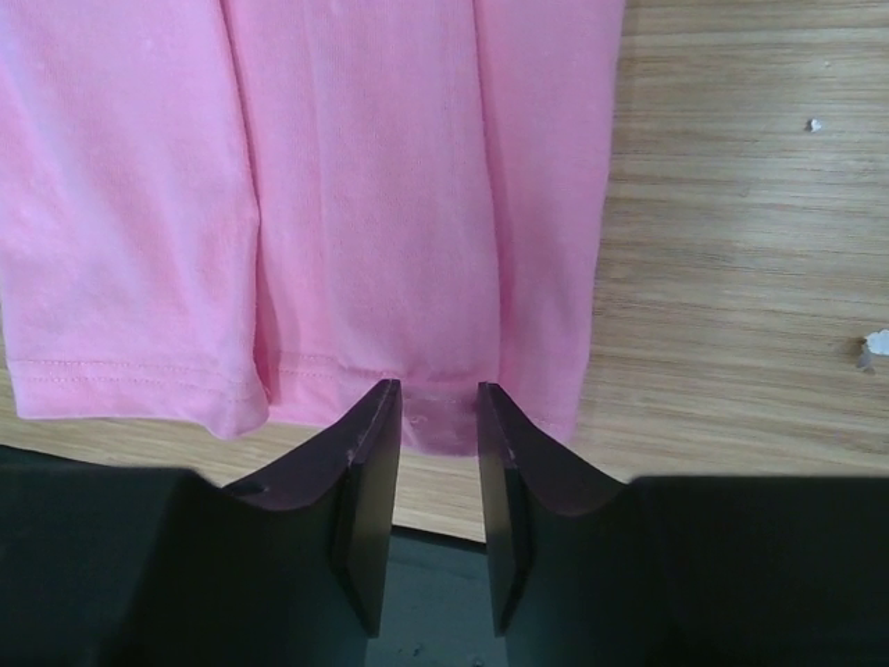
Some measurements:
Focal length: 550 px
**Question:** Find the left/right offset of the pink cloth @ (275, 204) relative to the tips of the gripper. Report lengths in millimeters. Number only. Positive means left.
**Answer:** 51

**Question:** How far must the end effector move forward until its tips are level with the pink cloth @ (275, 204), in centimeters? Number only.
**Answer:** 6

